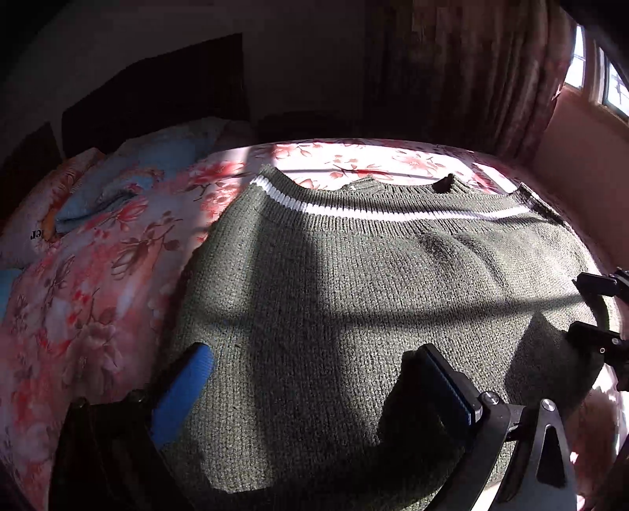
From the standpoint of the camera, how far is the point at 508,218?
195 millimetres

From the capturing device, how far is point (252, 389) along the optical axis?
0.098 meters

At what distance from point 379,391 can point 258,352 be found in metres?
0.059

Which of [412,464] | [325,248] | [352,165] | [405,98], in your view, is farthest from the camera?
[405,98]

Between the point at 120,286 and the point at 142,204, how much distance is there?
0.493 ft

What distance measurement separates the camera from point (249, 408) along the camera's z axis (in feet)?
0.302

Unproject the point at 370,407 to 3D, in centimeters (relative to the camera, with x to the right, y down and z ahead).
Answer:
(2.5, 5.8, 9.2)

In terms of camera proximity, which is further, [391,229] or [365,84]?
[365,84]

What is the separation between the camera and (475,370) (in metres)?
0.098

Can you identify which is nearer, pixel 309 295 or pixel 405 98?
pixel 309 295

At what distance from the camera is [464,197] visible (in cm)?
21.5

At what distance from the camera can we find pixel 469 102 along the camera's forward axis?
508 millimetres

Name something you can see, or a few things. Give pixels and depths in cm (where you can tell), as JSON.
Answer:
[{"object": "floral bedsheet", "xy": [78, 315]}, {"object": "dark curtain", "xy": [471, 79]}, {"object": "pillow", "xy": [118, 189], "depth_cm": 47.4}, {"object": "grey knitted sweater", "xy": [354, 299], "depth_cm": 13.0}]

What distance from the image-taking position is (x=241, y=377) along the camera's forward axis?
10.2 cm

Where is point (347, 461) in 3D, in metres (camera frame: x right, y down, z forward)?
(0.014, 0.076, 0.077)

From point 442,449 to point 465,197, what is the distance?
240 mm

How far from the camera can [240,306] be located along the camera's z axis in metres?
0.125

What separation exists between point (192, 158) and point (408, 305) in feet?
2.975
